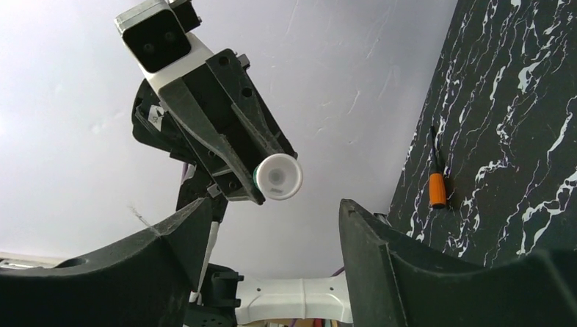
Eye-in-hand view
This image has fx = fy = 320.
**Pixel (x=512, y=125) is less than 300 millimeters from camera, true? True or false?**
False.

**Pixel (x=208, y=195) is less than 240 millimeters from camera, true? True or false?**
False.

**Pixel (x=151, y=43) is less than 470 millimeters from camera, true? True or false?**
True.

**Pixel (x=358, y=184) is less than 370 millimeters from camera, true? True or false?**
False.

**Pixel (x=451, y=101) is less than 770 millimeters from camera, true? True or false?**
True.

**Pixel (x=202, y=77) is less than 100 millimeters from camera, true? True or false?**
False.

